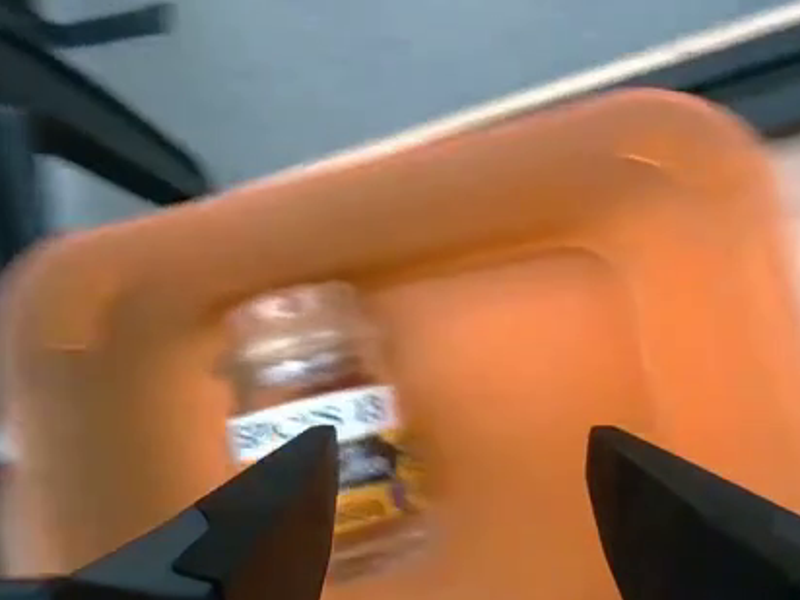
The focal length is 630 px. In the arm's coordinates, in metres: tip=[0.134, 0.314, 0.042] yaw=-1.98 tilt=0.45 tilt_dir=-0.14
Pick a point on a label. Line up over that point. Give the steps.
Label: at (381, 472)
Spot straight below the gripper: (468, 446)
Error right in the image ≈ -0.017 m
Error up in the image ≈ -0.003 m
Image right, in the arm's axes = (cos(yaw), sin(yaw)) = (cos(-1.98), sin(-1.98)) = (-0.398, -0.917)
Image up, in the arm's axes = (-sin(yaw), cos(yaw)) = (0.917, -0.398)
Move = error right × image right + error up × image up = -0.017 × (-0.398, -0.917) + (-0.003) × (0.917, -0.398) = (0.004, 0.017) m
Target = tip + move = (0.134, 0.314) + (0.004, 0.017) = (0.138, 0.331) m
Distance to move = √(0.004² + 0.017²) = 0.017 m
Lined up before the move (within 0.02 m)? 0.017 < 0.02, so yes
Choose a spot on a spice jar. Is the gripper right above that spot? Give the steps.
Spice jar: at (307, 373)
Spot straight below the gripper: (468, 446)
Error right in the image ≈ -0.033 m
Error up in the image ≈ 0.017 m
Image right, in the arm's axes = (cos(yaw), sin(yaw)) = (cos(-1.98), sin(-1.98)) = (-0.398, -0.917)
Image up, in the arm's axes = (-sin(yaw), cos(yaw)) = (0.917, -0.398)
Move = error right × image right + error up × image up = -0.033 × (-0.398, -0.917) + 0.017 × (0.917, -0.398) = (0.029, 0.023) m
Target = tip + move = (0.134, 0.314) + (0.029, 0.023) = (0.163, 0.337) m
Distance to move = √(0.029² + 0.023²) = 0.037 m
Lined up (within 0.02 m)? 0.037 ≥ 0.02, so no
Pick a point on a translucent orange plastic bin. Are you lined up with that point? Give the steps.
Translucent orange plastic bin: at (558, 241)
Spot straight below the gripper: (468, 446)
Error right in the image ≈ 0.023 m
Error up in the image ≈ 0.050 m
Image right, in the arm's axes = (cos(yaw), sin(yaw)) = (cos(-1.98), sin(-1.98)) = (-0.398, -0.917)
Image up, in the arm's axes = (-sin(yaw), cos(yaw)) = (0.917, -0.398)
Move = error right × image right + error up × image up = 0.023 × (-0.398, -0.917) + 0.050 × (0.917, -0.398) = (0.037, -0.041) m
Target = tip + move = (0.134, 0.314) + (0.037, -0.041) = (0.171, 0.273) m
Distance to move = √(0.037² + (-0.041)²) = 0.055 m
Lined up (within 0.02 m)? 0.055 ≥ 0.02, so no
